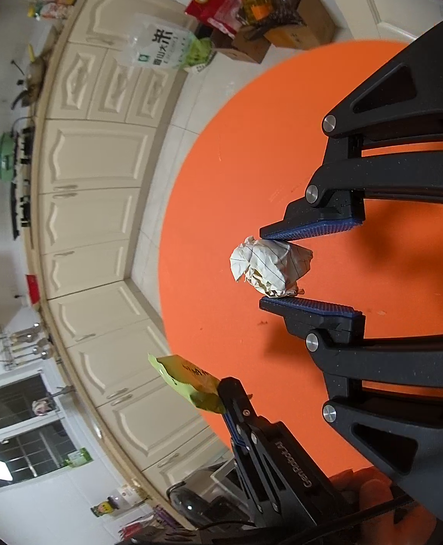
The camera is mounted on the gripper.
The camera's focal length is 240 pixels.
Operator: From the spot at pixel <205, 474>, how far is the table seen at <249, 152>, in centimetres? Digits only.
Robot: 81.8
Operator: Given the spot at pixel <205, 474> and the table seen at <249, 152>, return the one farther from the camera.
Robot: spot at pixel <205, 474>
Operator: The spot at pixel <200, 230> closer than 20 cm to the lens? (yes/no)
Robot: No.
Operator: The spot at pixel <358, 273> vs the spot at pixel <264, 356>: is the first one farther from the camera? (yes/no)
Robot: No.
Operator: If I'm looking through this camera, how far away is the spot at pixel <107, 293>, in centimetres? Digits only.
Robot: 159.2
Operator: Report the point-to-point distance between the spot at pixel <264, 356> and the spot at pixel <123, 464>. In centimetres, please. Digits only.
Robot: 127.8
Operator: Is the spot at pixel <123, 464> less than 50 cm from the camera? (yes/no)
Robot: No.
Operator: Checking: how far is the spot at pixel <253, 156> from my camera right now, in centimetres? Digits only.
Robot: 19.8
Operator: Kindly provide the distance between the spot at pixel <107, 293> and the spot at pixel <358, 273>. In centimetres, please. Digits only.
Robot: 172.0
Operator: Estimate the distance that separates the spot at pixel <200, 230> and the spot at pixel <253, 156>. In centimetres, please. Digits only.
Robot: 10.3
